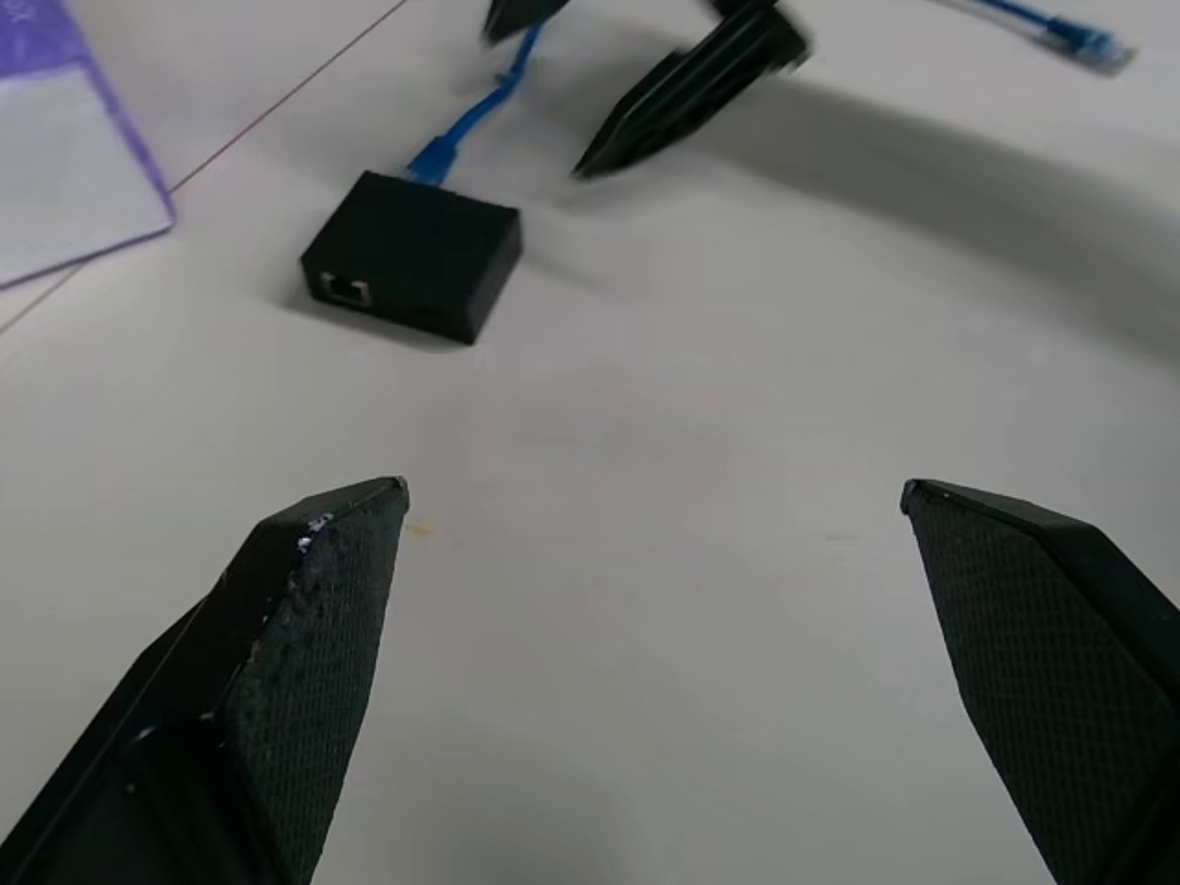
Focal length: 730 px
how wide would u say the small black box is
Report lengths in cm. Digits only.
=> 5.8
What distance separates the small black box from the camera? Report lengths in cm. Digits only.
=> 22.0
